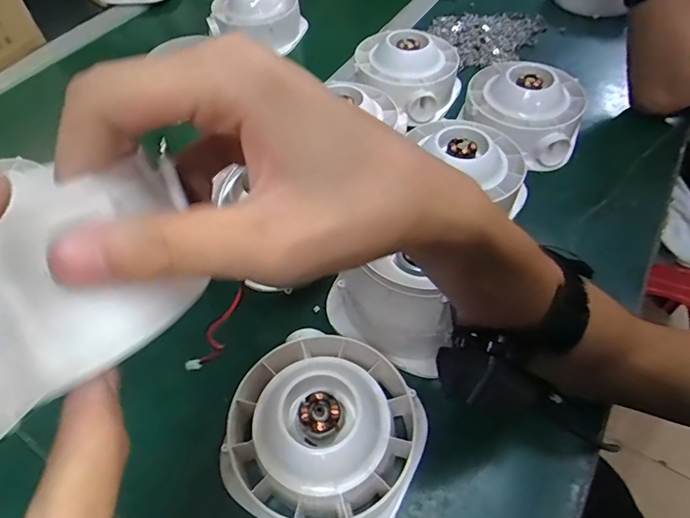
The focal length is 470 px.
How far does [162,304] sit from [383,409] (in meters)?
0.224

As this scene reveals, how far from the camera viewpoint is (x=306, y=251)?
0.451 feet

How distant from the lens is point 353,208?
0.144 metres

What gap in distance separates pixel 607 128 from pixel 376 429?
1.605 ft

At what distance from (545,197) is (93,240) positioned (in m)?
0.487

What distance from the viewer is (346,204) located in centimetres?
14.4

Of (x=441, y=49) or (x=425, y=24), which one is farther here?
(x=425, y=24)

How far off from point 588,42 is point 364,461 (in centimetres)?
63.7

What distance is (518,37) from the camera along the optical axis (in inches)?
26.80

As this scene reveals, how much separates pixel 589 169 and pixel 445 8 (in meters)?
0.391

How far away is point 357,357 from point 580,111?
37.8 cm

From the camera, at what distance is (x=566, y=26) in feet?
2.426

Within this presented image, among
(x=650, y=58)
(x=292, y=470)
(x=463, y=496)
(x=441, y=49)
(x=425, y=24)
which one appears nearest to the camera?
(x=292, y=470)

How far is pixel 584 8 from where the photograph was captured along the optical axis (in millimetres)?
700

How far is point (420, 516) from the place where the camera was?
325mm

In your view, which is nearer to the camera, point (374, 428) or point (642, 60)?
point (374, 428)

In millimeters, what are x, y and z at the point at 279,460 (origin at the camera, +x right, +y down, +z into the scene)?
(-42, 130, 299)

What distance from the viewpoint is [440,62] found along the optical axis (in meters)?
0.572

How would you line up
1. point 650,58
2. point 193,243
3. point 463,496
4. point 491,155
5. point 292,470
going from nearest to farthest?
point 193,243 → point 292,470 → point 463,496 → point 491,155 → point 650,58

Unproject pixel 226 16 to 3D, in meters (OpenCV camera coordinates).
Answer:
(-0.174, -0.356, 0.684)

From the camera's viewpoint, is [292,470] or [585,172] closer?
[292,470]

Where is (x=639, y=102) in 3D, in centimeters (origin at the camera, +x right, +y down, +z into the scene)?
(35.4, -18.9, 56.6)

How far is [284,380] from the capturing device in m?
0.337
